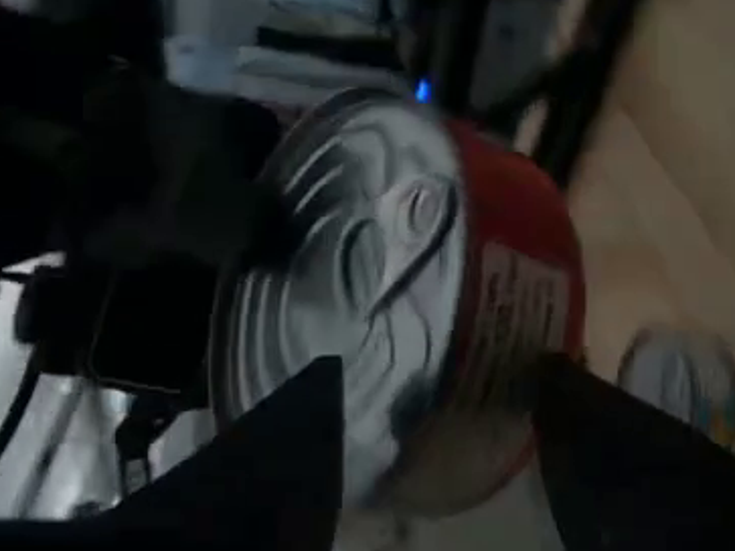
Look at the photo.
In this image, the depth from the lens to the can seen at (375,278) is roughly 11.9 centimetres.
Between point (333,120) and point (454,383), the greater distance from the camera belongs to point (333,120).
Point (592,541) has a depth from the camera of 8.1 centimetres.
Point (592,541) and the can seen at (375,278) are 5.7 centimetres apart.
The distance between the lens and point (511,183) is 11.4 centimetres.
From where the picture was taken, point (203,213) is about 17.5 centimetres away.
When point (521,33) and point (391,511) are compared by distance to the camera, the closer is point (391,511).
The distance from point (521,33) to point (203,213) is 98.4 centimetres.
